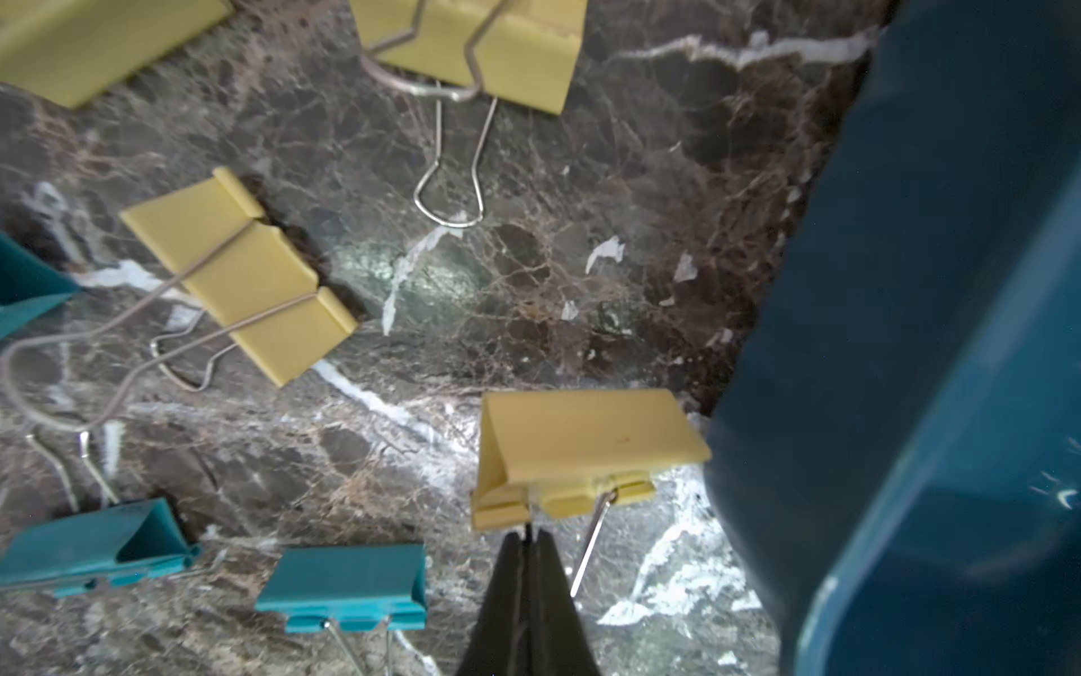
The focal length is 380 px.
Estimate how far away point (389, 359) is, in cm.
11.8
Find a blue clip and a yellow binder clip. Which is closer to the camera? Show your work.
Blue clip: pixel (354, 587), depth ≈ 12.4 cm
Yellow binder clip: pixel (238, 266), depth ≈ 9.6 cm
Comparison: 9.6 < 12.4
Closer to the camera: yellow binder clip
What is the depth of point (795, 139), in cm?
10.3
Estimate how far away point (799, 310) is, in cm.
9.2
